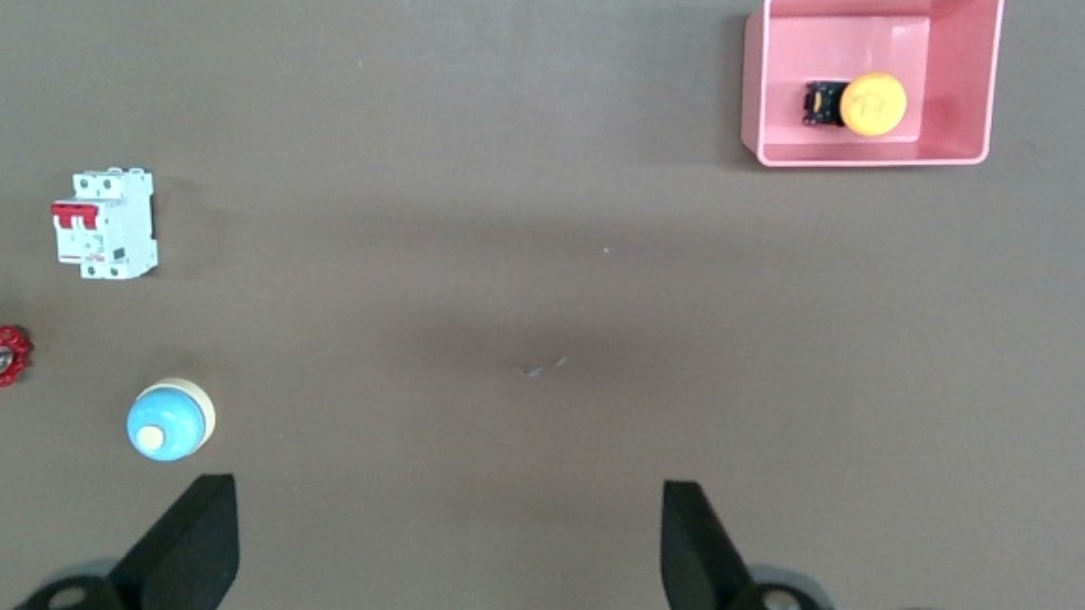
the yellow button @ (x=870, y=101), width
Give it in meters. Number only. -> 0.039
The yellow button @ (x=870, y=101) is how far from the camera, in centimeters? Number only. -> 44.1
